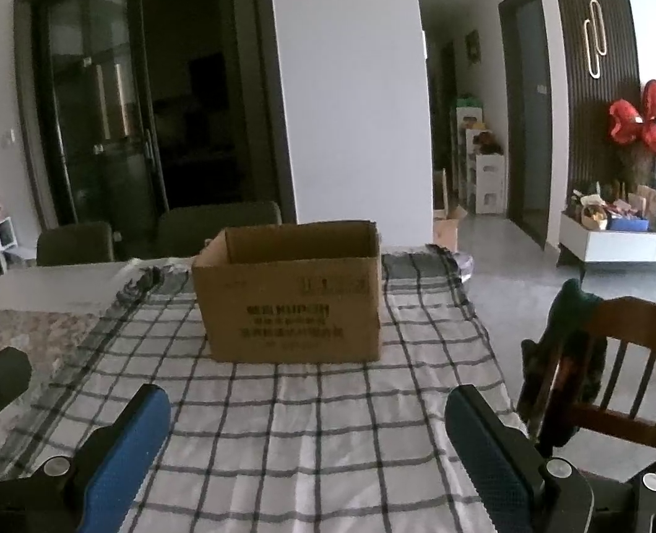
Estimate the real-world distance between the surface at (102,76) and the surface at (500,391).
212.0 cm

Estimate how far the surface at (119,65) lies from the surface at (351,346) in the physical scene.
187.5 cm

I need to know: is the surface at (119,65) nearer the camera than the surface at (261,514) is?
no

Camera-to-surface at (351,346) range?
47.8 cm

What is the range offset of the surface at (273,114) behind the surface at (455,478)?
118.0 cm

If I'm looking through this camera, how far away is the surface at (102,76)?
155.3 cm

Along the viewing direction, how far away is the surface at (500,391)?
39.7 cm

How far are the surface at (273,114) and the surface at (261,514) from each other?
147.7 cm

